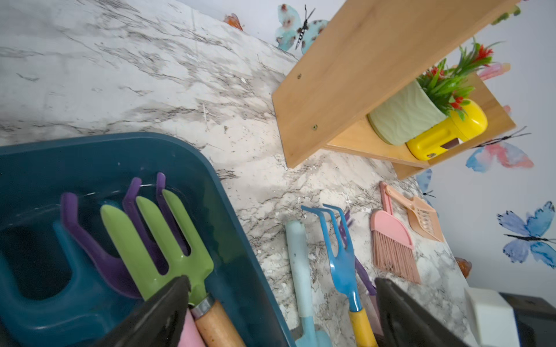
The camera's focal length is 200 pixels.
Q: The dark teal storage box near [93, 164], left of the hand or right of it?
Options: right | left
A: left
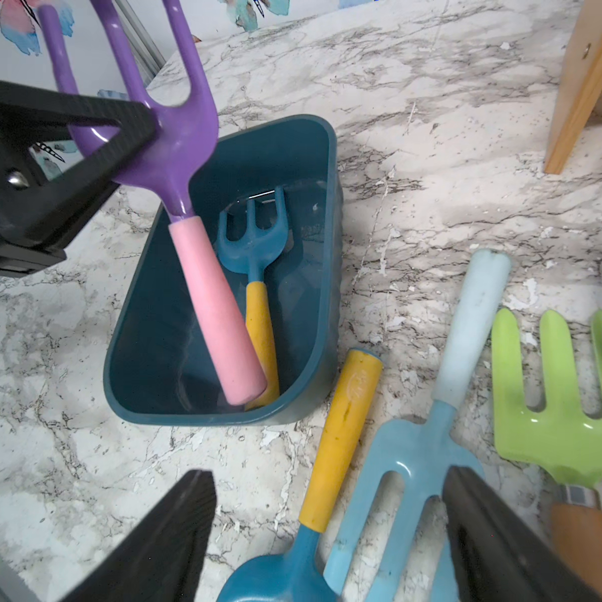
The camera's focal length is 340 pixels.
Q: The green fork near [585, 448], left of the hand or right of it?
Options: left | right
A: right
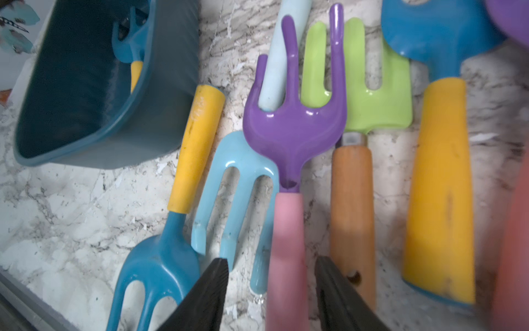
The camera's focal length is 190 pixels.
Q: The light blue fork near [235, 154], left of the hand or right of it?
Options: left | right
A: left
